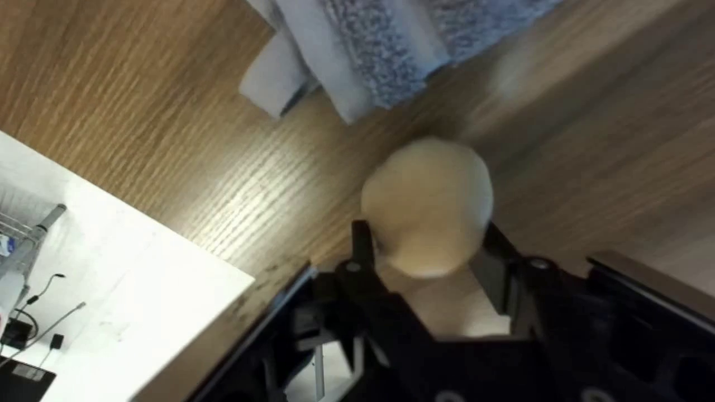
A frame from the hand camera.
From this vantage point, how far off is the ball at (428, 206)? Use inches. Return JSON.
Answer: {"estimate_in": 5.7}
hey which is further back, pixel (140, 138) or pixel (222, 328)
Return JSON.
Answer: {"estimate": "pixel (140, 138)"}
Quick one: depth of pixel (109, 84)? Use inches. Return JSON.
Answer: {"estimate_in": 6.2}
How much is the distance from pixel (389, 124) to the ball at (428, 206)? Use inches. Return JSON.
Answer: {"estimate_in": 1.5}
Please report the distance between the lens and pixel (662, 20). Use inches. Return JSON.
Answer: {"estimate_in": 5.2}
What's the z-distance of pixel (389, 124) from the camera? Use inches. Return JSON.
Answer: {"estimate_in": 6.4}
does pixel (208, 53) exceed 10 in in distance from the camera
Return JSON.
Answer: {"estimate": false}
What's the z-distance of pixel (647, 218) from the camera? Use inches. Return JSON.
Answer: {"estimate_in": 7.2}
